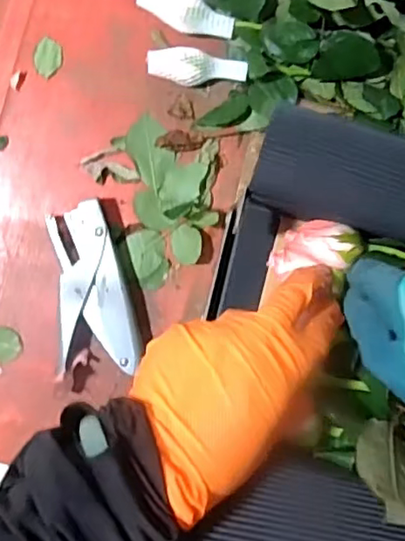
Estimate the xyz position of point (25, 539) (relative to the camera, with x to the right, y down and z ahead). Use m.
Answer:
(-0.074, 0.112, 0.272)

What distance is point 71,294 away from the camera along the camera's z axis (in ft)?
1.63

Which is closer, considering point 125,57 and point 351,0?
point 351,0

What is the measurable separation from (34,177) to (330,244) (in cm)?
28.5

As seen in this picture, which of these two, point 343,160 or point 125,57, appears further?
point 125,57

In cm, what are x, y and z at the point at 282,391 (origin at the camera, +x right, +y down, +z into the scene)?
(4.2, 6.2, 31.2)

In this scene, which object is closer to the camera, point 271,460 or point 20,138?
point 271,460

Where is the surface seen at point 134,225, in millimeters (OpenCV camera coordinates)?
(-59, -40, 520)

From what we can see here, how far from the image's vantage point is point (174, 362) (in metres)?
0.31

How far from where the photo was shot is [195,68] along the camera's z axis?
0.49 metres

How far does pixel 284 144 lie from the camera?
318 mm

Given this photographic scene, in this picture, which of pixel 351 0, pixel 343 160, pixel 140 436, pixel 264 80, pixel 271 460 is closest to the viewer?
pixel 140 436

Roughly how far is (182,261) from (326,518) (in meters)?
0.25

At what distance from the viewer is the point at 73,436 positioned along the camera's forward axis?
29.6 centimetres

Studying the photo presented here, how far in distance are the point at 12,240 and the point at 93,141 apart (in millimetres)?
110

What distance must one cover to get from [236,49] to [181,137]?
0.306 feet

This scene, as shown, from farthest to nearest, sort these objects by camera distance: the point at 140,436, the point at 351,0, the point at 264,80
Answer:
the point at 264,80
the point at 351,0
the point at 140,436

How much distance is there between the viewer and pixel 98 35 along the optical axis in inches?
20.32

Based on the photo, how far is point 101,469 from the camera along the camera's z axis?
0.28 metres

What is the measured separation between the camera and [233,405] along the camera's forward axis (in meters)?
0.30

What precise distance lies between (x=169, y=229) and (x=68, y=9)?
0.713 ft

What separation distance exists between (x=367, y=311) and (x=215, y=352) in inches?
4.10

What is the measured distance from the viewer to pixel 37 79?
0.52 metres
